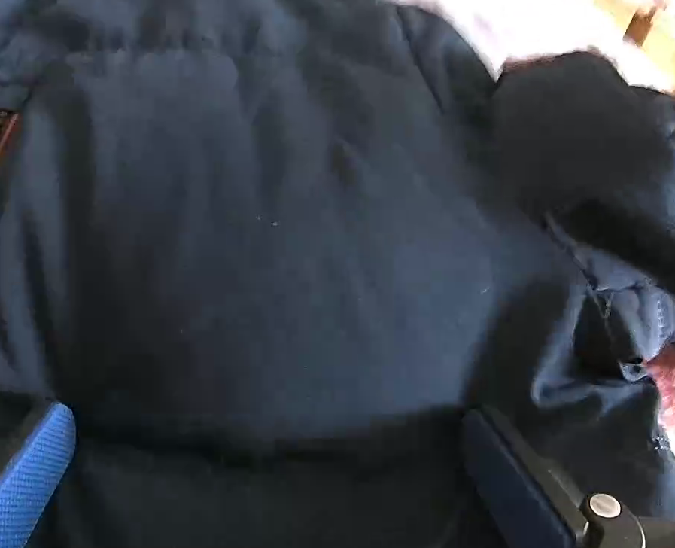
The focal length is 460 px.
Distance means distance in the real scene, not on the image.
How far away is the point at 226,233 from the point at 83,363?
48 mm

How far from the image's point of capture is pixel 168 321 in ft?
0.330

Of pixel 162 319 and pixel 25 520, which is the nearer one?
pixel 25 520

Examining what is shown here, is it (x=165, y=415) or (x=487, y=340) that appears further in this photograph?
(x=487, y=340)

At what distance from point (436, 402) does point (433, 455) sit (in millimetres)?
14

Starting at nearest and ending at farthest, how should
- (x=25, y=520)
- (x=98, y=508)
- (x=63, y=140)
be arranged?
(x=25, y=520) < (x=98, y=508) < (x=63, y=140)

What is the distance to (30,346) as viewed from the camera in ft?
0.322

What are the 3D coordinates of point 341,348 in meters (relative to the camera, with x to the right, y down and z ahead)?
(0.001, 0.017, 0.105)

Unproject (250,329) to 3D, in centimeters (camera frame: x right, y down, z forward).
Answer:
(-1.9, 1.2, 10.2)

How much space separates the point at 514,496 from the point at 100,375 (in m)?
0.097

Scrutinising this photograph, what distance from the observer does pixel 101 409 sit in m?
0.097

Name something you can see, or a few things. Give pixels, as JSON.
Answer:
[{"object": "sleeve", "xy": [662, 184]}, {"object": "jacket", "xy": [255, 184]}]

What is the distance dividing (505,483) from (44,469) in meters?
0.099

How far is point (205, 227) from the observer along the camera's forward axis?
111 millimetres

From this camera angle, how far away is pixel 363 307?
0.358 feet

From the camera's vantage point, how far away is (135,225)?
0.108 m

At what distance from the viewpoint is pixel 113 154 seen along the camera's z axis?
11.5cm

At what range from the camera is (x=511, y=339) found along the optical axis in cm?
11.9
